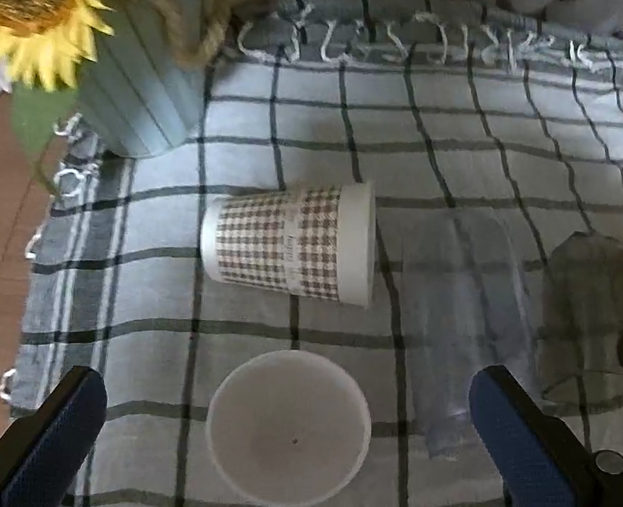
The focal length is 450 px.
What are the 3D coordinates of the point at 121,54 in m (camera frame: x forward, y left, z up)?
(0.234, 0.115, 0.121)

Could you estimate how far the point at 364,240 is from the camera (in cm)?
21.5

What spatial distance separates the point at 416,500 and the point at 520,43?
1.353ft

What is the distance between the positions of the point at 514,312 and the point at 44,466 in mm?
202

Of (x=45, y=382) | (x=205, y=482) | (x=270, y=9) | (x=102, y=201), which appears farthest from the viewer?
(x=270, y=9)

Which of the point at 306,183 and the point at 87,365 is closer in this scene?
the point at 87,365

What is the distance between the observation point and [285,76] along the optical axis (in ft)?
1.25

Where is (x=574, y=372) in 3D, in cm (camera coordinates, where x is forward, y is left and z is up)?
(23.9, -16.7, -7.5)

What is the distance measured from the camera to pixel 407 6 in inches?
14.69

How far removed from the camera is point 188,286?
0.27m

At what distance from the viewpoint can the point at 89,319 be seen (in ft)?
0.85

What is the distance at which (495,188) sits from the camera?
1.027ft

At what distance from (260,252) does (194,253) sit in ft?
0.24

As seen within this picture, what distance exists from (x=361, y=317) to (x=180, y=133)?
0.20 m

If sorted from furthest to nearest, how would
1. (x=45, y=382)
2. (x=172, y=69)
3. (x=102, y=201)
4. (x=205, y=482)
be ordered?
(x=102, y=201), (x=172, y=69), (x=45, y=382), (x=205, y=482)

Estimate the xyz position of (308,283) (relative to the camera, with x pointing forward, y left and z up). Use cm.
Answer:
(23.2, 0.1, -1.6)

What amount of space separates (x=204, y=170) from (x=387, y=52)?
8.33 inches

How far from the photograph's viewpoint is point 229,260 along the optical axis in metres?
0.24

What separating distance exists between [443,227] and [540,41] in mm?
306

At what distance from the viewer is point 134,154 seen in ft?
1.08

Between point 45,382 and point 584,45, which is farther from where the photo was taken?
point 584,45

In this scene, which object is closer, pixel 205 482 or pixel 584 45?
pixel 205 482

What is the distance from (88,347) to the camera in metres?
0.25
